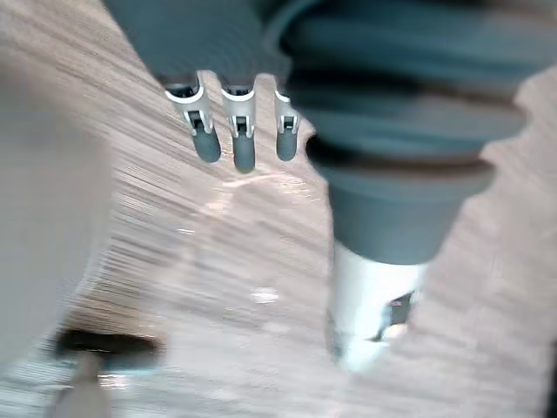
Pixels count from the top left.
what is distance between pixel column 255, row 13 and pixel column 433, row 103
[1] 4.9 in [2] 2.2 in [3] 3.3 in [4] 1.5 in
[4] 1.5 in
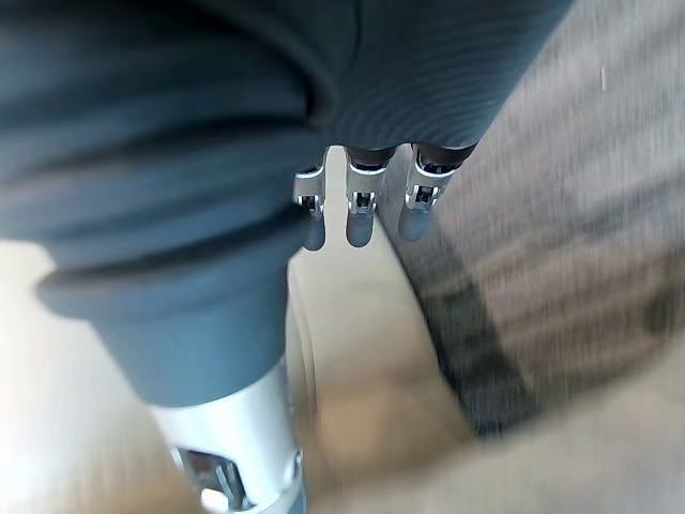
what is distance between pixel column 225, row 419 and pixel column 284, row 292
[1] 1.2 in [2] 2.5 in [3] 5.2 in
[1] 1.2 in
